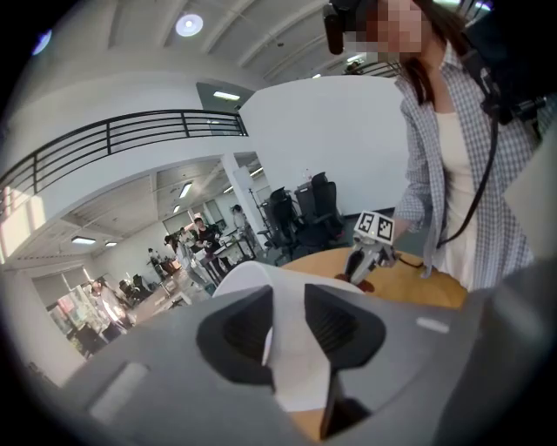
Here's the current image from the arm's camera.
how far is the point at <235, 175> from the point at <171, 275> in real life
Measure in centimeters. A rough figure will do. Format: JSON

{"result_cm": 428}

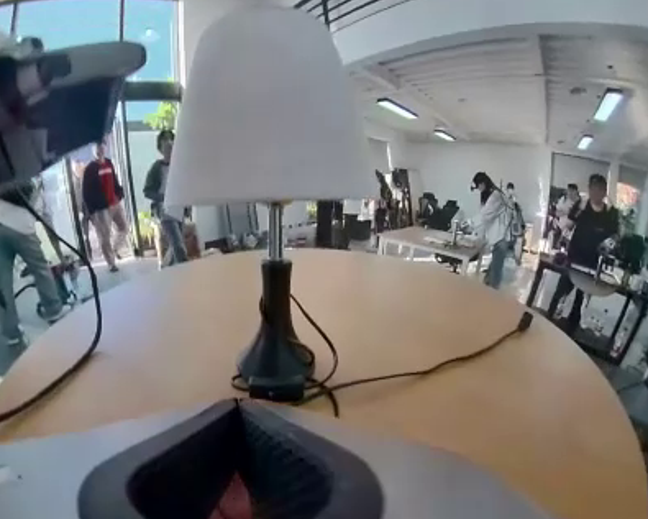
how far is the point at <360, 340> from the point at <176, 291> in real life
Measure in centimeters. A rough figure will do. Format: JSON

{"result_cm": 37}

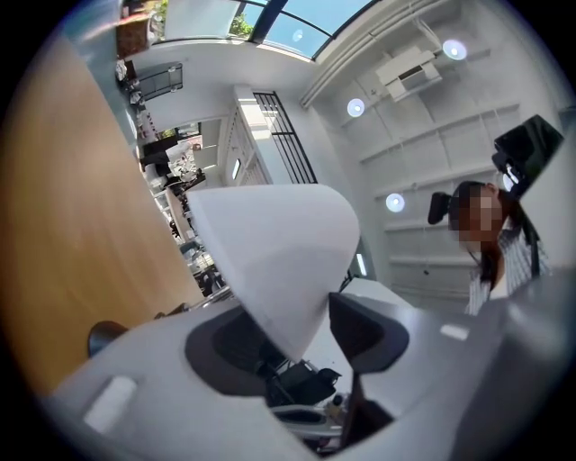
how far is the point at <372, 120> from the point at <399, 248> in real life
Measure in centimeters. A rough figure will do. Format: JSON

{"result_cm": 412}

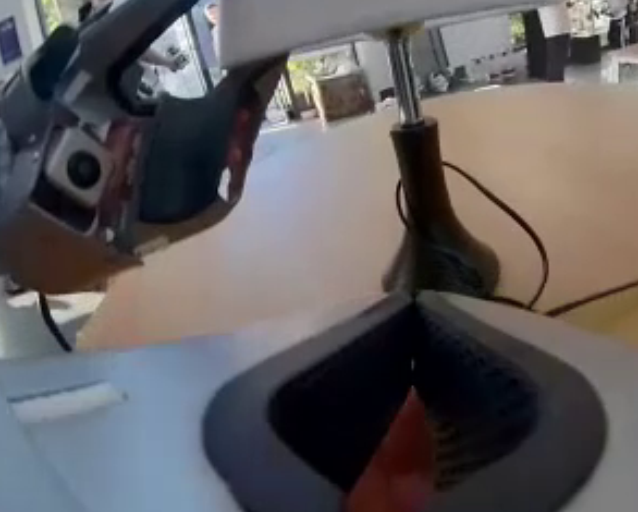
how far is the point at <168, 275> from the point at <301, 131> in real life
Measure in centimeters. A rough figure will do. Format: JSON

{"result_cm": 327}

